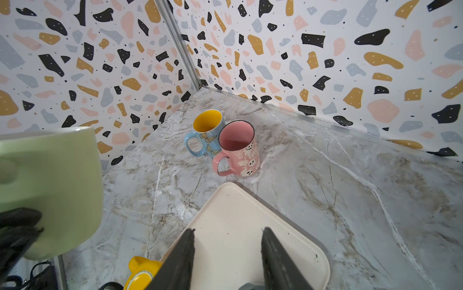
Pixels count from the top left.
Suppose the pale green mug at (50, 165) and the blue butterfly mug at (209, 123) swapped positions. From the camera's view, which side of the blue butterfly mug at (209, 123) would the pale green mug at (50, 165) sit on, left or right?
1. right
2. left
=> 1
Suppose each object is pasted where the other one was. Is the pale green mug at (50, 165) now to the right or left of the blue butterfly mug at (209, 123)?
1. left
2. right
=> 2
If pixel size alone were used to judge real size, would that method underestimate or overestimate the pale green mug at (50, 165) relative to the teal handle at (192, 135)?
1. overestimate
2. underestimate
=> 1
